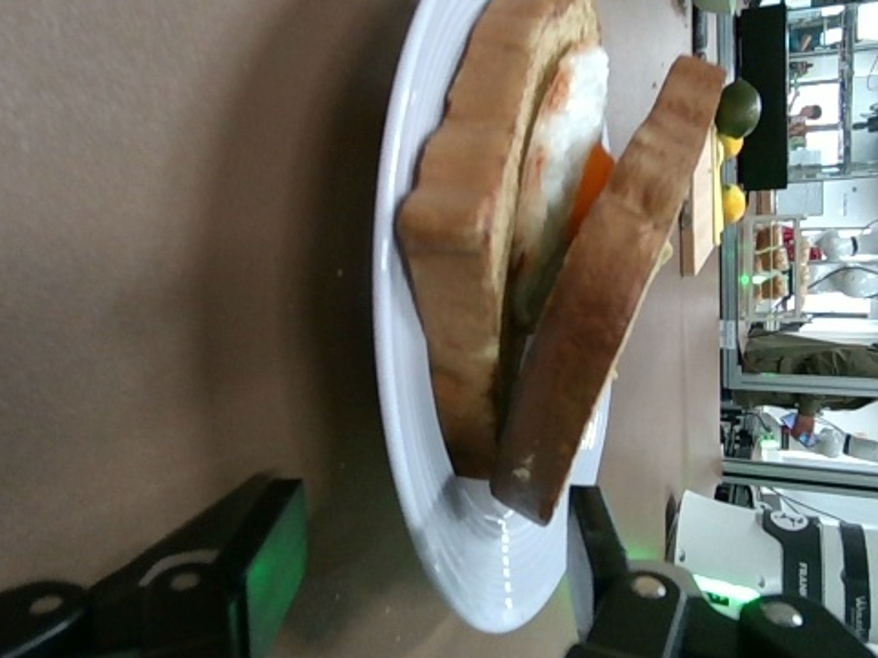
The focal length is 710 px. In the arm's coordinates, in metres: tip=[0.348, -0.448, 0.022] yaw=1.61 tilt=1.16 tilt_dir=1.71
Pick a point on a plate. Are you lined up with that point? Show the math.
Plate: pixel (495, 564)
Where the gripper would land if lowered vertically: (434, 539)
Offset right in the image ≈ 0.043 m
Offset up in the image ≈ -0.023 m
Image right, in the arm's axes = (cos(yaw), sin(yaw)) = (cos(1.61), sin(1.61)) = (-0.039, 0.999)
Image up, in the arm's axes = (-sin(yaw), cos(yaw)) = (-0.999, -0.039)
Move = offset right × image right + offset up × image up = 0.043 × (-0.039, 0.999) + (-0.023) × (-0.999, -0.039) = (0.021, 0.044) m
Goal = tip + move = (0.348, -0.448) + (0.021, 0.044) = (0.369, -0.404) m
Distance to move = √(0.021² + 0.044²) = 0.049 m
Lined up (within 0.02 m)? 0.049 ≥ 0.02, so no
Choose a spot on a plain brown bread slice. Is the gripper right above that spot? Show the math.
Plain brown bread slice: pixel (615, 251)
Where the gripper would land if lowered vertically: (434, 539)
Offset right in the image ≈ 0.016 m
Offset up in the image ≈ 0.066 m
Image right, in the arm's axes = (cos(yaw), sin(yaw)) = (cos(1.61), sin(1.61)) = (-0.039, 0.999)
Image up, in the arm's axes = (-sin(yaw), cos(yaw)) = (-0.999, -0.039)
Move = offset right × image right + offset up × image up = 0.016 × (-0.039, 0.999) + 0.066 × (-0.999, -0.039) = (-0.067, 0.013) m
Goal = tip + move = (0.348, -0.448) + (-0.067, 0.013) = (0.281, -0.435) m
Distance to move = √((-0.067)² + 0.013²) = 0.068 m
Lined up (within 0.02 m)? 0.068 ≥ 0.02, so no
